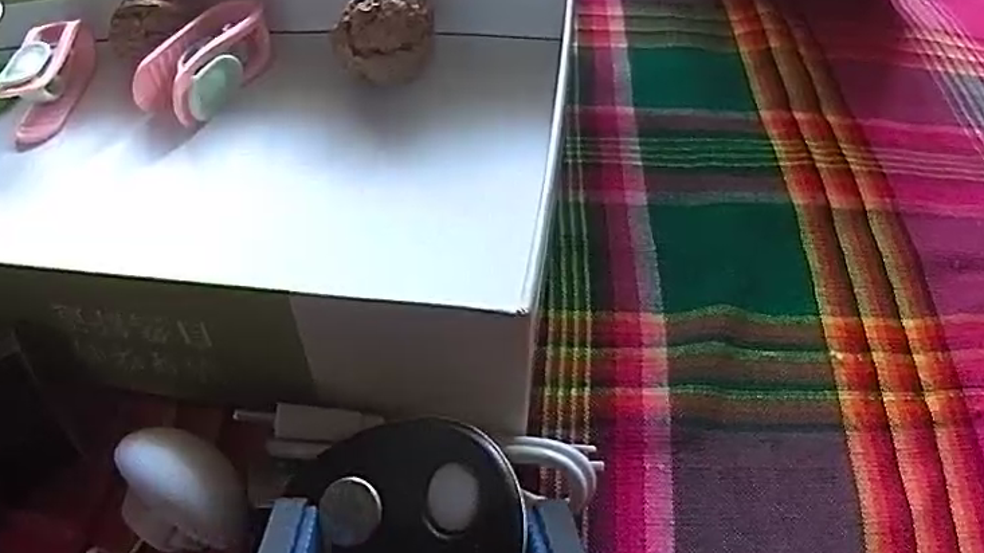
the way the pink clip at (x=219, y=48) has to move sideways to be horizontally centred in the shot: right.
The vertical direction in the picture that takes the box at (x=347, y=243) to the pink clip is up.
